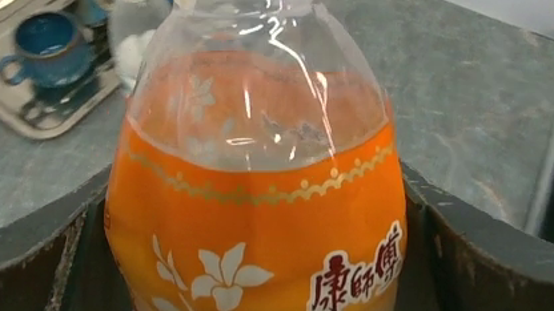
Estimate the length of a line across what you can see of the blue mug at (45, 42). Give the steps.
Actual size ≈ 9.1 cm
Endpoints: (45, 12), (45, 87)
Apparent size = 87 − 12 = 75 px
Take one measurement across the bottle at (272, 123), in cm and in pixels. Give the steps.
Actual size ≈ 4.9 cm
Endpoints: (124, 123), (392, 123)
Apparent size = 392 − 124 = 268 px
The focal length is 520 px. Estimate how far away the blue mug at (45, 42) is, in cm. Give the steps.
Depth = focal length × actual size ÷ apparent size = 520 × 9.1 ÷ 75 = 63.1 cm
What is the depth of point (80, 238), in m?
0.09
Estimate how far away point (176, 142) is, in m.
0.09
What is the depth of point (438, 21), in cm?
72.9
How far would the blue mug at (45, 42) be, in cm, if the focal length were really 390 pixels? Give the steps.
Depth = focal length × actual size ÷ apparent size = 390 × 9.1 ÷ 75 = 47.3 cm
